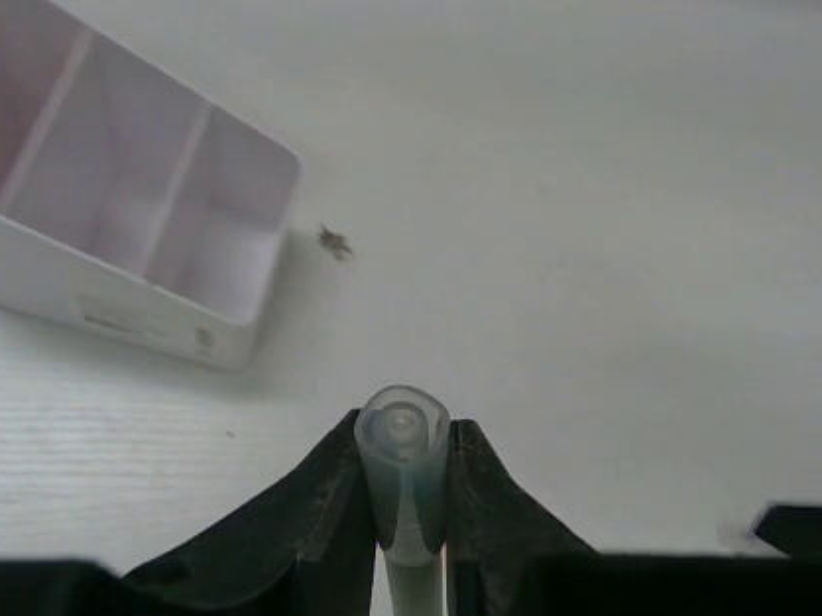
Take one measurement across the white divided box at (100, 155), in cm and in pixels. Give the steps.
Real size ≈ 13.2 cm
Endpoints: (6, 307), (154, 68)
Apparent size = √((154 − 6)² + (307 − 68)²) = 281 px
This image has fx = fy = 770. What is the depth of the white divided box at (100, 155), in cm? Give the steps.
Distance = focal length × real size ÷ apparent size = 770 × 13.2 ÷ 281 = 36.2 cm
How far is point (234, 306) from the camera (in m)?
0.397
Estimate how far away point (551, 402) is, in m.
0.433
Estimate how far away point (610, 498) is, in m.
0.423
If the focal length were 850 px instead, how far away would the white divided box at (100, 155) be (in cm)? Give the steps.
Distance = focal length × real size ÷ apparent size = 850 × 13.2 ÷ 281 = 39.9 cm
